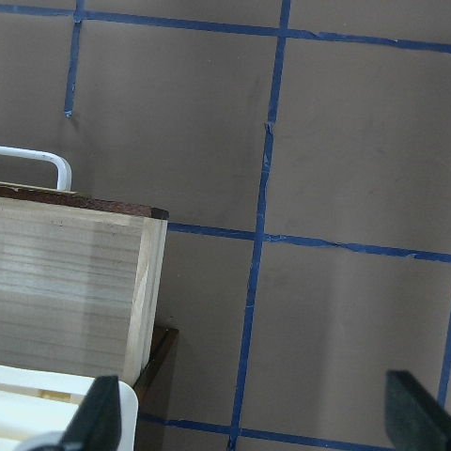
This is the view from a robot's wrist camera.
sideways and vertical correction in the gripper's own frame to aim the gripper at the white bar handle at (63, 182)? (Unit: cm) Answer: Aligning the claw with the white bar handle at (63, 182) in gripper coordinates takes 14.5 centimeters left and 7.5 centimeters up.
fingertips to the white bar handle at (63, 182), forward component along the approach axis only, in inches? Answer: To be level with the white bar handle at (63, 182), the gripper must still advance 8.7 inches.
